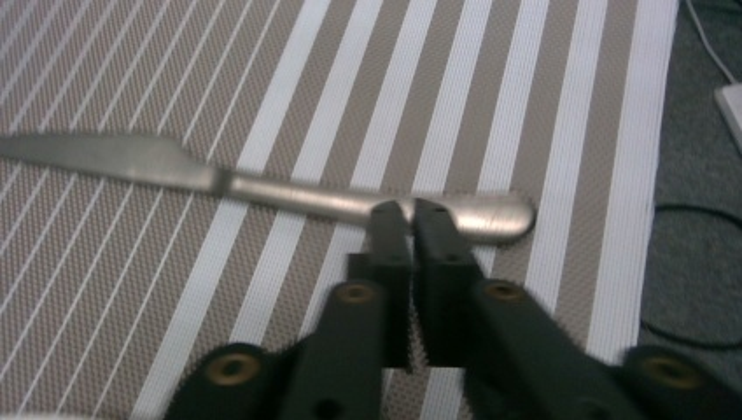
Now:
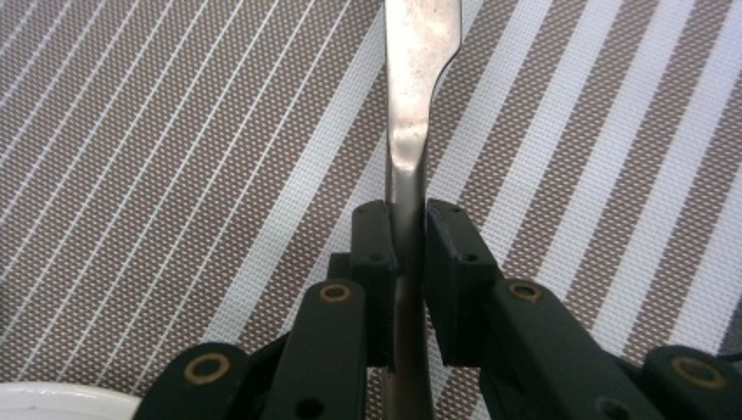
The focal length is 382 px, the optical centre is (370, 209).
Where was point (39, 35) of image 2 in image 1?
out of view
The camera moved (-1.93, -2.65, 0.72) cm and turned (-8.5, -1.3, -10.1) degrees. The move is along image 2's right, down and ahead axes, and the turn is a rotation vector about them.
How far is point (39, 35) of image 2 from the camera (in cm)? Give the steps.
Same point in image 1: out of view, so can't triangulate
Estimated depth ~ 14.9 cm
